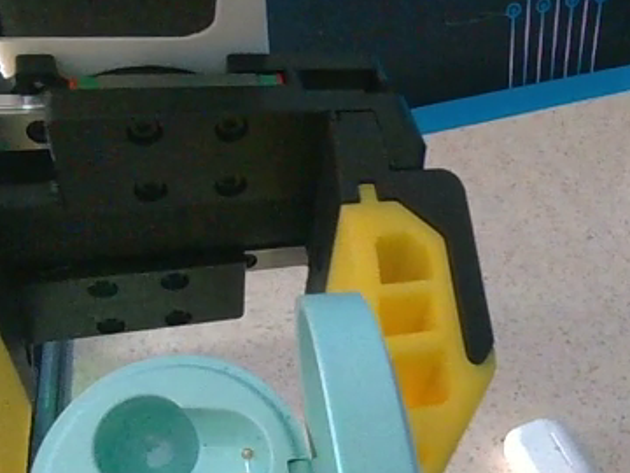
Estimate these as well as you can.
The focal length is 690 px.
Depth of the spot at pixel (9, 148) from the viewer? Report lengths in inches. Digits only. 5.4
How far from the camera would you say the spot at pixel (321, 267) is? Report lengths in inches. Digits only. 5.9
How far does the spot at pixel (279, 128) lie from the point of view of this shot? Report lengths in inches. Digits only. 5.5
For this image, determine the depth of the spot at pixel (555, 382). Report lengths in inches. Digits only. 19.0
